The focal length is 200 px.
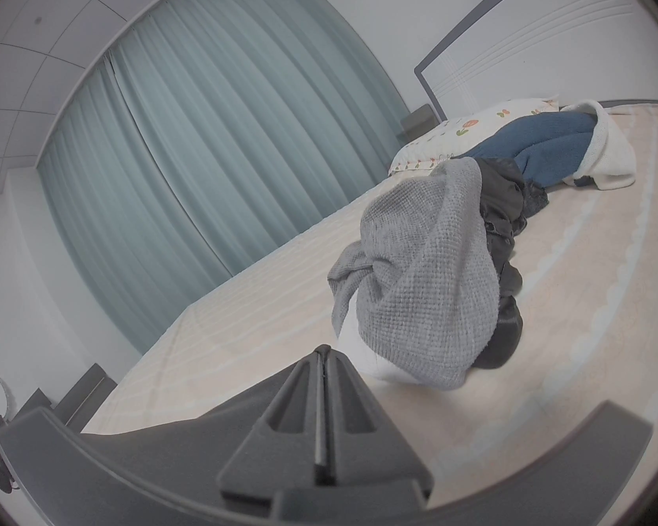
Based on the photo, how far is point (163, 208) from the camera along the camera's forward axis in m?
1.195

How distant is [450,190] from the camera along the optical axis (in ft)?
0.439

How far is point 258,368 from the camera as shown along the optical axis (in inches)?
10.57

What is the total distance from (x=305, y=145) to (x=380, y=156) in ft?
1.701

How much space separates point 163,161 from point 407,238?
1681 mm

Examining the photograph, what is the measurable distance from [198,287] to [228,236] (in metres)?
0.504

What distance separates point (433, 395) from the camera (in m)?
0.127

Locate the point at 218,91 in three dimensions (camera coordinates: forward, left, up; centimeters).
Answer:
(97.7, 73.6, 114.2)

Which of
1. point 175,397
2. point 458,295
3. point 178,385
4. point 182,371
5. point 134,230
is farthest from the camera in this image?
point 134,230

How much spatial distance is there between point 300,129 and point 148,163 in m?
1.149

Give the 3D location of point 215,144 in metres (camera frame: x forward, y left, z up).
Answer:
(1.101, 0.751, 0.780)

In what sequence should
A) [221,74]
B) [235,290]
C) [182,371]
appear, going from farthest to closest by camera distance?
[221,74] > [235,290] > [182,371]

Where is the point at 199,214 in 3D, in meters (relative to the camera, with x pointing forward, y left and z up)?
(1.237, 0.897, 0.325)

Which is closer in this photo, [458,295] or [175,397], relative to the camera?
[458,295]

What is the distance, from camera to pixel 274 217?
1.299 m

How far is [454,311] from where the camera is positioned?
113 mm

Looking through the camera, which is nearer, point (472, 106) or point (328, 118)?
point (472, 106)

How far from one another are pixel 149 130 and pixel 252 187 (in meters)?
0.954

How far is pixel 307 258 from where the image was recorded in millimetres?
598

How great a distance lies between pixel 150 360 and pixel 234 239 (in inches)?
35.83

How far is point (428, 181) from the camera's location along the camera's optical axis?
168mm

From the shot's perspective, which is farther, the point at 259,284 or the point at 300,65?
the point at 300,65

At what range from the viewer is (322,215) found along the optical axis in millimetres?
1333
